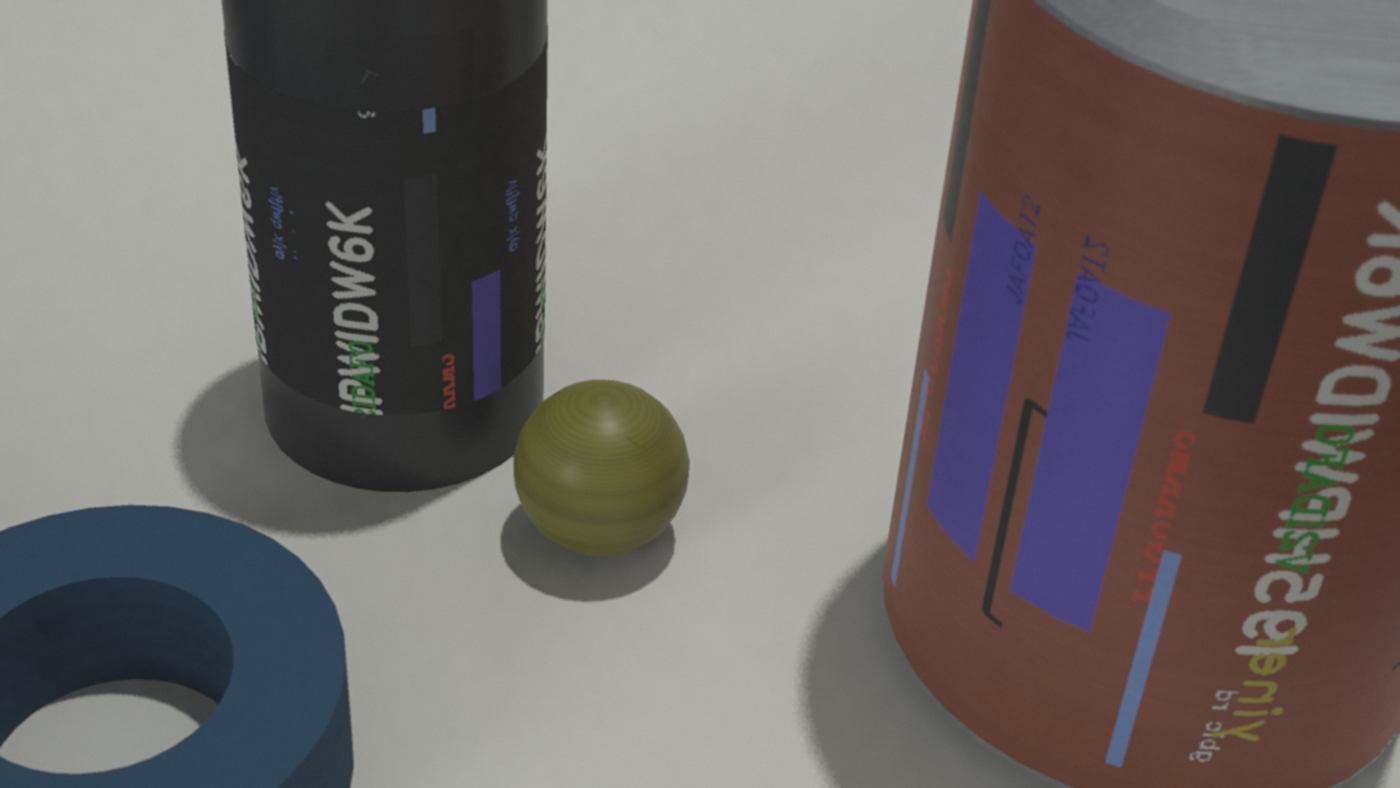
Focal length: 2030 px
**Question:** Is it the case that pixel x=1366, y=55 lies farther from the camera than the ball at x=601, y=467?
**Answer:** no

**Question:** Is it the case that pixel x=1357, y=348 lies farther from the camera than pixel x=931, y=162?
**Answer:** no

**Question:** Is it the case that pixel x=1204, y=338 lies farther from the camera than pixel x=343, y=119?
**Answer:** no

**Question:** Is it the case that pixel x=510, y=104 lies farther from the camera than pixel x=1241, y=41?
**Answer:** yes

